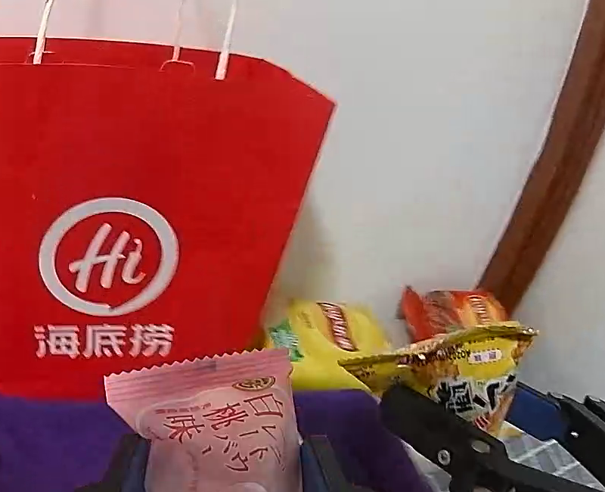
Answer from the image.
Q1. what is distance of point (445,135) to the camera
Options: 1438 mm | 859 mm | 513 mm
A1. 513 mm

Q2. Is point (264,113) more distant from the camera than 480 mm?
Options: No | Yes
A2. No

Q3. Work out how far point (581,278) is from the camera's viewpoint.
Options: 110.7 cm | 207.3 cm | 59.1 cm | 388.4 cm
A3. 59.1 cm

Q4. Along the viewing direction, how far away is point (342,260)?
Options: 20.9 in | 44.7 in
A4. 20.9 in

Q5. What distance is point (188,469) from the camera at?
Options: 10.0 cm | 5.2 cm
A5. 10.0 cm

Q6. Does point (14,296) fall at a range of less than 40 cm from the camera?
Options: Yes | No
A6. Yes

